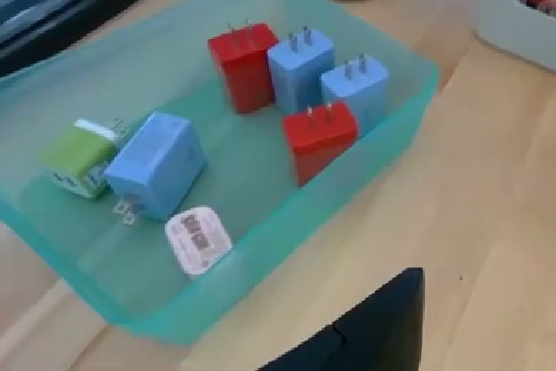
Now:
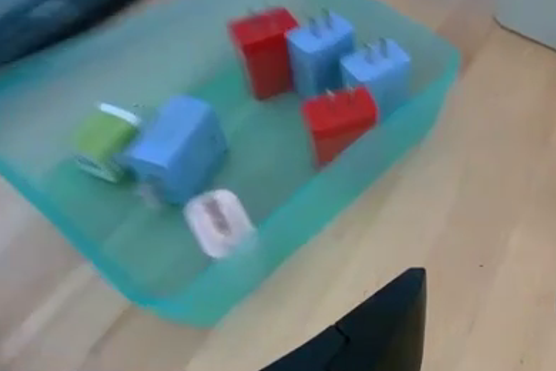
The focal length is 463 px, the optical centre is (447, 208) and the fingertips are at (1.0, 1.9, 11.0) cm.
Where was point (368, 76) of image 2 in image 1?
[347, 92]
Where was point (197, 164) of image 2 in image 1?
[176, 181]
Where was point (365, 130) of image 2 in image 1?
[346, 146]
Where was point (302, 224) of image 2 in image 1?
[283, 240]
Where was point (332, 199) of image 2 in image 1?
[313, 213]
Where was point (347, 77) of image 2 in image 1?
[326, 93]
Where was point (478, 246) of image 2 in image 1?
[458, 258]
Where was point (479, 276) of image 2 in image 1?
[459, 288]
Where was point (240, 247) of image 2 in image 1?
[220, 264]
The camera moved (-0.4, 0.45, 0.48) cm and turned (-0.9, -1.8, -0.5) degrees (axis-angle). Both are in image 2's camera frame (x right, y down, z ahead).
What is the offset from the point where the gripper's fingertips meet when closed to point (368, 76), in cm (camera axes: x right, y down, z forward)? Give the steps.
In image 1: (347, 92)
Lens distortion: small
Corrected for the turn = (347, 92) rotated by (0.9, 1.8, 0.5) degrees = (363, 84)
Disparity in y = 84 - 76 = 8 px, too small to triangulate
Depth by eye ≈ 32.6 cm
Right of the camera = (x - centre x) × depth / focal length = (368 - 447) × 32.6 / 463 = -5.6 cm
Down from the camera = (y - centre y) × depth / focal length = (76 - 208) × 32.6 / 463 = -9.3 cm
From the fingertips = (right, down, depth) - fingertips = (-5.6, -9.3, 32.6) - (1.0, 1.9, 11.0) = (-6.6, -11.2, 21.6) cm
Between the fingers? no
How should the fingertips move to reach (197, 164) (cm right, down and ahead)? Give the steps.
In image 1: (176, 181)
Lens distortion: small
Corrected for the turn = (176, 181) rotated by (0.9, 1.8, 0.5) degrees = (195, 172)
Disparity in y = 172 - 164 = 8 px, too small to triangulate
Depth by eye ≈ 30.6 cm
Right of the camera ≈ -16.7 cm
Down from the camera ≈ -2.9 cm
From the fingertips = (right, down, depth) - fingertips = (-16.7, -2.9, 30.6) - (1.0, 1.9, 11.0) = (-17.7, -4.8, 19.6) cm
Between the fingers? no
